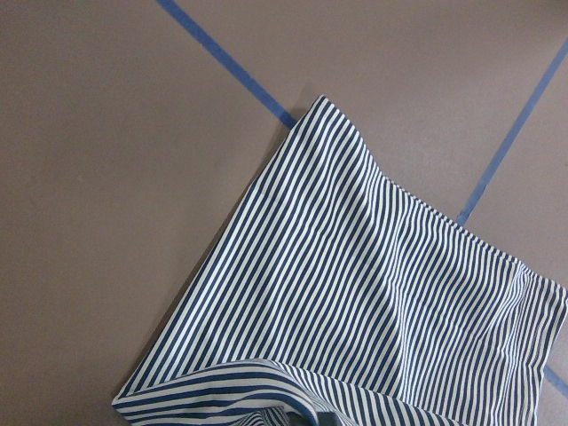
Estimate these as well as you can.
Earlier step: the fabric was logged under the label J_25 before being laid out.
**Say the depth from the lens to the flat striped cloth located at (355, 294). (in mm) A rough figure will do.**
Depth: 329 mm.

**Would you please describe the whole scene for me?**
A dark blue and white striped fabric is spread over a plain brownish surface marked with straight blue lines. The fabric is slightly wrinkled, and part of it is folded or bunched up near the bottom of the view.

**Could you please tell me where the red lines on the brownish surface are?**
The lines on the brownish surface are blue, not red.

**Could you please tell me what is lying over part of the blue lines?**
A piece of fabric is lying on the surface over part of the blue lines.

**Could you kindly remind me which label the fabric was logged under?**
The fabric was logged under the label J_25.

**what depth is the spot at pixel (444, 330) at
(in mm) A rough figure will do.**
That's 353 mm.

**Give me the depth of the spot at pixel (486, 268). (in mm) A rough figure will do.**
374 mm or so.

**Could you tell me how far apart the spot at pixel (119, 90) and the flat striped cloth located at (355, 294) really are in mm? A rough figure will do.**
My estimate is 233 mm.

